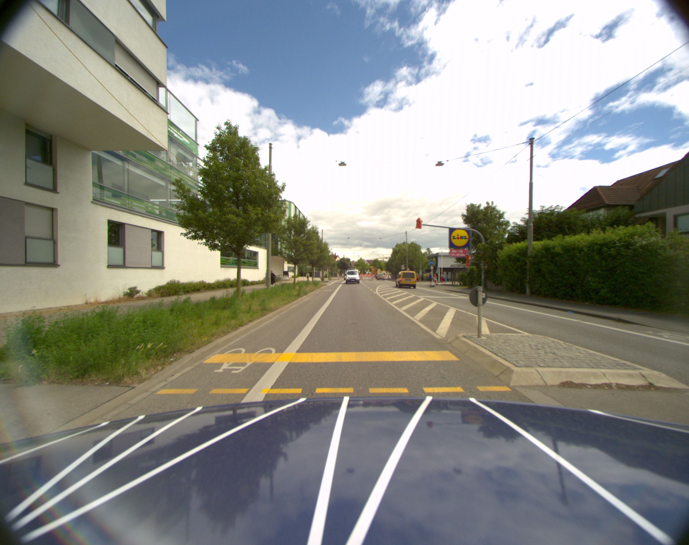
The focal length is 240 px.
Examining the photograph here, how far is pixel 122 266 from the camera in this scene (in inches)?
496

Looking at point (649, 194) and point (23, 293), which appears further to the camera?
point (649, 194)

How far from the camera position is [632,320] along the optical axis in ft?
26.7

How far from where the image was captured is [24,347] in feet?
14.0

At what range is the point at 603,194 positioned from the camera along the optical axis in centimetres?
2094

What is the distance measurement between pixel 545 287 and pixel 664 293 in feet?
17.4

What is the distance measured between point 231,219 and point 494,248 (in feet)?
64.5

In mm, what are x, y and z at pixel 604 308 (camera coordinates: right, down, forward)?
(11128, 1563, 10323)

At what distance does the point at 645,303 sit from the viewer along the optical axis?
954 cm

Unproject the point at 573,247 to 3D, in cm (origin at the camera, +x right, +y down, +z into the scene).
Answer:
(1181, -128, 1245)

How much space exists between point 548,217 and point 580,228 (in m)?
2.44

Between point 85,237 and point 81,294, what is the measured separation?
97.3 inches

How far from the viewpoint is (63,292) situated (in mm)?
10044

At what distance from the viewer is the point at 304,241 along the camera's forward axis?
20429 millimetres

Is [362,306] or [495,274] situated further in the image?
[495,274]

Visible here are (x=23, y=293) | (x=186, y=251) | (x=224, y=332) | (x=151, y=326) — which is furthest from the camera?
(x=186, y=251)

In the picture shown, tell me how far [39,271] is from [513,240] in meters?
27.8

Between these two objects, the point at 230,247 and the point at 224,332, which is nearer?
the point at 224,332

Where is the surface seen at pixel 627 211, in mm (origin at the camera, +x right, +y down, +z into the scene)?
(21542, -4614, 18371)

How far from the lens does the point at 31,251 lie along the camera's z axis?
359 inches

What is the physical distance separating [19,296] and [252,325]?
28.4 feet

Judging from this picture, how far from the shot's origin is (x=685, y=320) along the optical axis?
311 inches

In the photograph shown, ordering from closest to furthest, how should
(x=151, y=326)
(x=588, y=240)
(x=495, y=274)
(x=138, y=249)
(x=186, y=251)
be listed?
(x=151, y=326)
(x=588, y=240)
(x=138, y=249)
(x=186, y=251)
(x=495, y=274)
